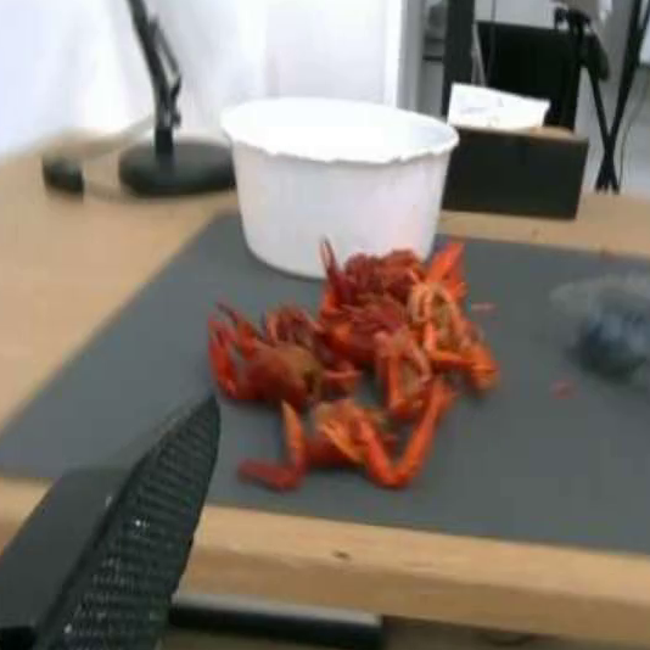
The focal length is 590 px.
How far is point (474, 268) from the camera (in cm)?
59.7
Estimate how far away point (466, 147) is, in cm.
71.8
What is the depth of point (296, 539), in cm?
29.1
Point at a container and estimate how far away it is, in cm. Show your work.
Position in the image: (346, 171)
Endpoints: (237, 185), (441, 192)
Size in the image = √((441 - 237)² + (192 - 185)²) = 204 px
Real size ≈ 18.4 cm
Distance from the camera = focal length × real size / size in the image = 590 × 18.4 / 204 = 53.2 cm
